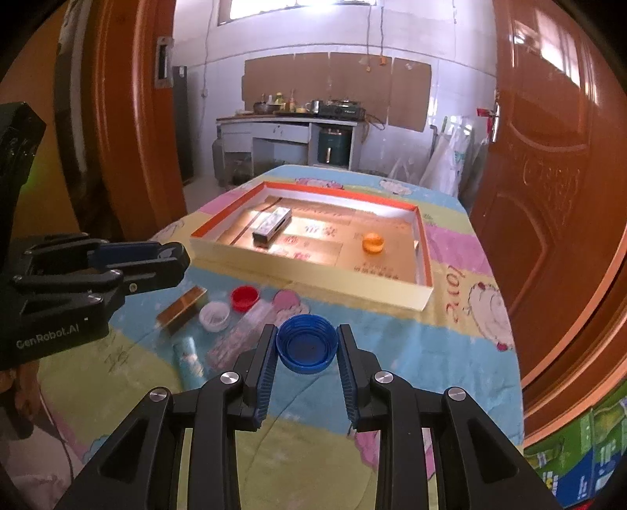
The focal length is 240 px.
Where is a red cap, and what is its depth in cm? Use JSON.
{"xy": [244, 297], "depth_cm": 24.4}
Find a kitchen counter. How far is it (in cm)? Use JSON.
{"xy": [289, 133], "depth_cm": 160.5}
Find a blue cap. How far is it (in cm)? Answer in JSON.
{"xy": [306, 347], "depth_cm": 11.6}
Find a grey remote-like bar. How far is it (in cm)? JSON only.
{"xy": [272, 226], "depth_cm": 33.7}
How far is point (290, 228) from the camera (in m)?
0.36
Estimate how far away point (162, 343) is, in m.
0.20
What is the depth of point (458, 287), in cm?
27.3
